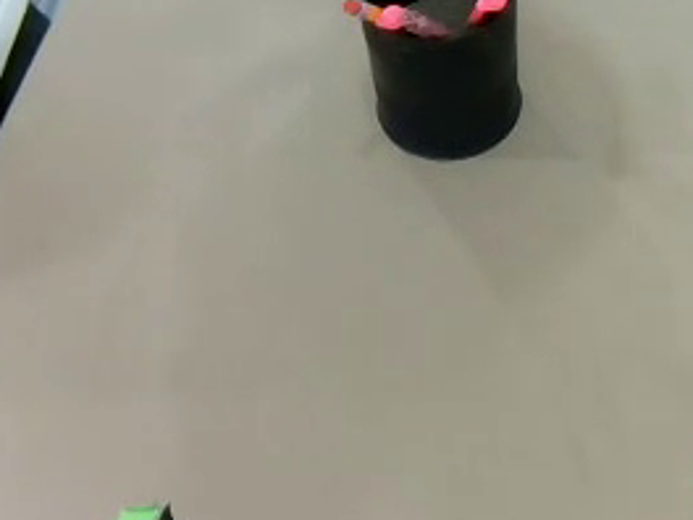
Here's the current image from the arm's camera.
The spot at [670, 80] has a depth from the camera of 20.4 inches.
The real-world distance between the spot at [114, 371] and the spot at [439, 308] is approximately 6.8 inches.
In this image, the depth of the spot at [332, 124] is roughly 21.2 inches.
The estimated depth of the spot at [392, 80] from the camera is 18.5 inches.
